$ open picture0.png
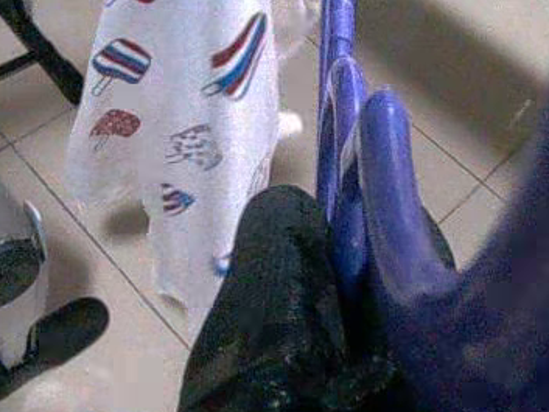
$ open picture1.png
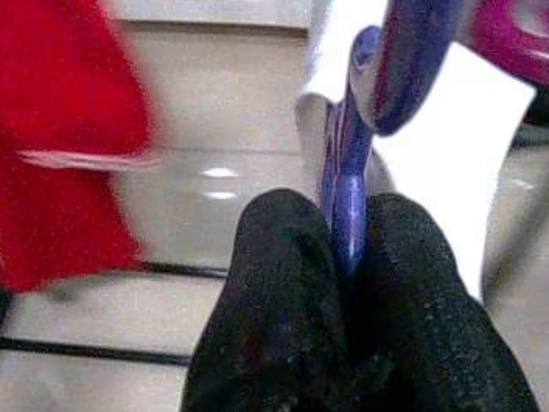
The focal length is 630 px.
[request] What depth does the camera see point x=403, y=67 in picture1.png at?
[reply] 0.057m.
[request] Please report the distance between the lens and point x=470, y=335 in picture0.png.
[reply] 0.062m.
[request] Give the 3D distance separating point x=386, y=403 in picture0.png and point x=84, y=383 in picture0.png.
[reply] 0.803m.
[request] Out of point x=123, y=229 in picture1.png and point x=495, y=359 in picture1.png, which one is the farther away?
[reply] Point x=123, y=229 in picture1.png.
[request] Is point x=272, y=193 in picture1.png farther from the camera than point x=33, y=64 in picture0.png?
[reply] No.
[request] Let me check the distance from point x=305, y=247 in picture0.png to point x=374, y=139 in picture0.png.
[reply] 0.018m.
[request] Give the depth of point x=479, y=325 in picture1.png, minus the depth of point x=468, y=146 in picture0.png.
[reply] -0.964m.
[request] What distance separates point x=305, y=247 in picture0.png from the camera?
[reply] 0.074m.
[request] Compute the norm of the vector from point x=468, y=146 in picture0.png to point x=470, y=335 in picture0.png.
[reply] 1.019m.
